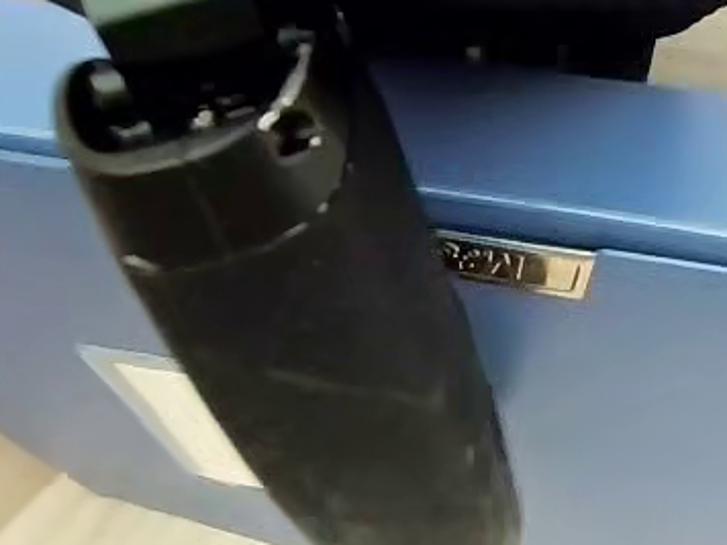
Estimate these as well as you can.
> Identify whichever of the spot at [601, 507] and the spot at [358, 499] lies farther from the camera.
spot at [601, 507]
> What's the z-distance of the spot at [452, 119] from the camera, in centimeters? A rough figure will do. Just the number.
8
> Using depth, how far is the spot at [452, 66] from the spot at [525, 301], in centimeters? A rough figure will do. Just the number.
4
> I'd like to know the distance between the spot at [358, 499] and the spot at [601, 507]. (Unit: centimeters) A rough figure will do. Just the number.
8
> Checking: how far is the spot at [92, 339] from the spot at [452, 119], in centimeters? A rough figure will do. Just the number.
11
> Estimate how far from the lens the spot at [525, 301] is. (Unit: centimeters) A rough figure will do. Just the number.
9
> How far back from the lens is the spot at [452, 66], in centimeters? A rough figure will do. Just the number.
9
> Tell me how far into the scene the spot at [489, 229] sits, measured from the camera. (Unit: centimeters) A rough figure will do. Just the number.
8
